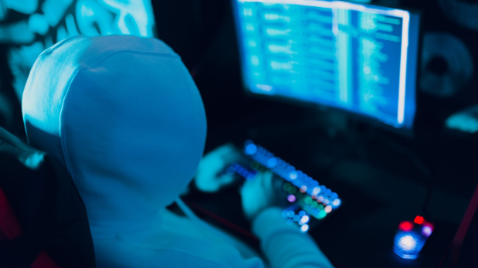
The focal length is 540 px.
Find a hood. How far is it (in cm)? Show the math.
Pixel: (116, 125)
Opposite edges: (72, 39), (161, 208)
Size in the image = sqrt((161 - 72)^2 + (208 - 39)^2) = 191 px
True size ≈ 34.0 cm
Distance from the camera = focal length * true size / size in the image = 540 * 34.0 / 191 = 96.1 cm
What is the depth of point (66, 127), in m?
0.909
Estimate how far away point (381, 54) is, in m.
1.282
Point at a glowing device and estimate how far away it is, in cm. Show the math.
Pixel: (292, 185)
Opposite edges: (244, 153), (329, 213)
Size in the image = sqrt((329 - 244)^2 + (213 - 153)^2) = 104 px
True size ≈ 25.6 cm
Distance from the camera = focal length * true size / size in the image = 540 * 25.6 / 104 = 132.9 cm
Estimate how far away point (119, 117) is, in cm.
93.0
